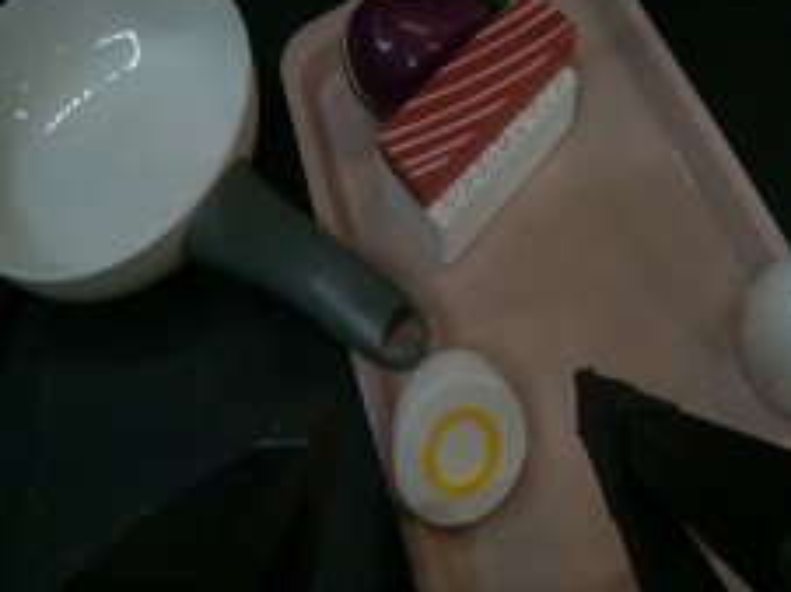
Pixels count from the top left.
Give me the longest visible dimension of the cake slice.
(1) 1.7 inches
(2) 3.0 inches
2
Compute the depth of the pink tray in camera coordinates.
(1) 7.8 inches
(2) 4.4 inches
1
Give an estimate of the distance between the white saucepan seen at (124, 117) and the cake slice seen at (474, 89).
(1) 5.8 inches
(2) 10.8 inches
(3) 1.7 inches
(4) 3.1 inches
1
